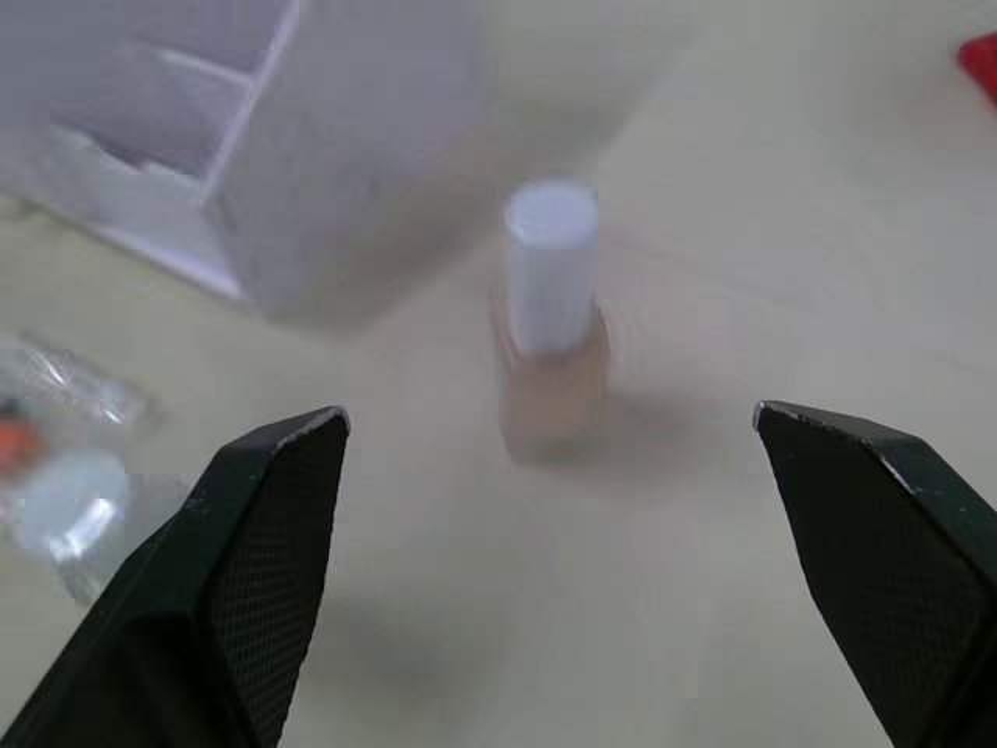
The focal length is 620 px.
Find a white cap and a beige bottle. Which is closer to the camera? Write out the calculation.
White cap: pixel (552, 217), depth ≈ 14.5 cm
Beige bottle: pixel (552, 338), depth ≈ 17.3 cm
Depths: 14.5 < 17.3
Answer: white cap
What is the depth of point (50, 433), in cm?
24.5
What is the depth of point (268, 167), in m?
0.24
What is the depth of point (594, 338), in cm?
18.3
